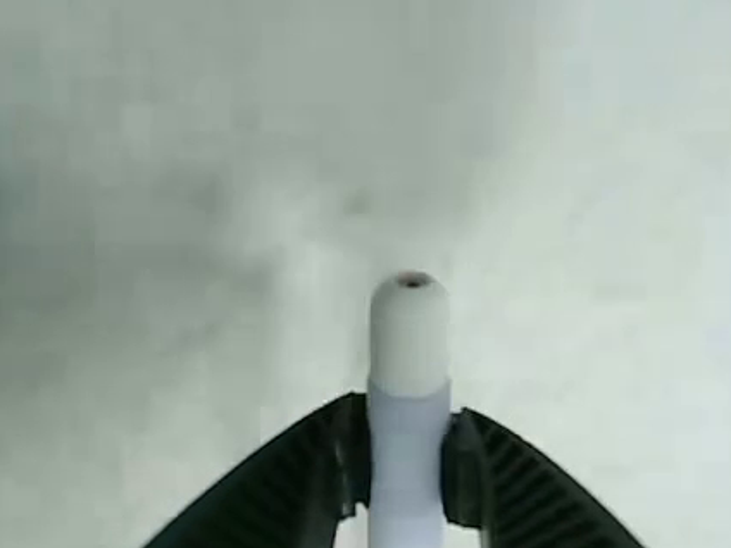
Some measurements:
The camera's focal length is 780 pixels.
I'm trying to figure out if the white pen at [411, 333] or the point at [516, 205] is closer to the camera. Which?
white pen at [411, 333]
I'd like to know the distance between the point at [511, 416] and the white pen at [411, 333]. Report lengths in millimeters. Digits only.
65
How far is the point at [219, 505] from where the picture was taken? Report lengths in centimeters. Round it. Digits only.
11
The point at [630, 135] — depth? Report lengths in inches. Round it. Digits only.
6
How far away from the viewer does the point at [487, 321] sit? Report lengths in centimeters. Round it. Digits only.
17
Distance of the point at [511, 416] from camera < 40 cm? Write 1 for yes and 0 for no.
1
